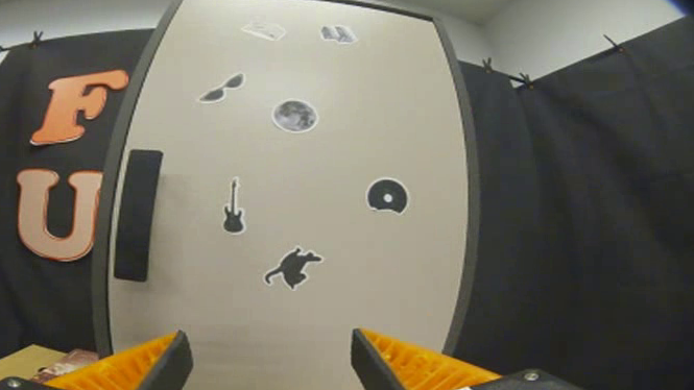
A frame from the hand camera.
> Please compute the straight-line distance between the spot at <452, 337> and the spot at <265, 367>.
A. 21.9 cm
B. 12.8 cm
A
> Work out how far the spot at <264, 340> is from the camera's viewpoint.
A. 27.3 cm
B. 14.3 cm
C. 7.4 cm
A
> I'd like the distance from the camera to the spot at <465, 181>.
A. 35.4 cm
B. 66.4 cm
A
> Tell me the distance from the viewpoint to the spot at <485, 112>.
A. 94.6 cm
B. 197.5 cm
A
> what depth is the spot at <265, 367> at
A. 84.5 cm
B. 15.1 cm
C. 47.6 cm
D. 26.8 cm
D
